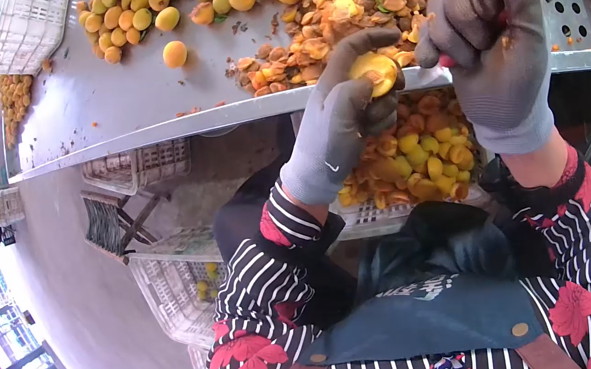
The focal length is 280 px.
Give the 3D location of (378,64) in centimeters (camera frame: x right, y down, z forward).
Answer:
(6.9, -10.1, 21.5)

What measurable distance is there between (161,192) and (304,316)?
859 mm

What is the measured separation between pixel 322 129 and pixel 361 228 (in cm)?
37.6

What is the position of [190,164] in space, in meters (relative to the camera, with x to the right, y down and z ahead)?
(-0.380, -0.060, 0.960)

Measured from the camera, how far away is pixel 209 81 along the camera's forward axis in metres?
0.450

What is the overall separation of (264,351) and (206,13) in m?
0.440

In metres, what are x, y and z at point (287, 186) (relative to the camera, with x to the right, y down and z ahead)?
(-0.007, 0.002, 0.254)

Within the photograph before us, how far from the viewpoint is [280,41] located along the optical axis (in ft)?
1.203

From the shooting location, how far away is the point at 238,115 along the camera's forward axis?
1.136 feet

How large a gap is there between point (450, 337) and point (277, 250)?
189mm

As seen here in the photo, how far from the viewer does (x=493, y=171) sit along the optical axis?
0.743ft

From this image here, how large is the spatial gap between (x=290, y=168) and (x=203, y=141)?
0.765 metres

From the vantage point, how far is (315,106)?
0.220 meters

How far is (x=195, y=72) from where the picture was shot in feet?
1.470

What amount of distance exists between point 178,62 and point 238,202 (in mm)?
237

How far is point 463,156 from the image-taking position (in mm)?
452

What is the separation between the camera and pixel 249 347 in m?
0.244

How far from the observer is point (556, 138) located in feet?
0.476
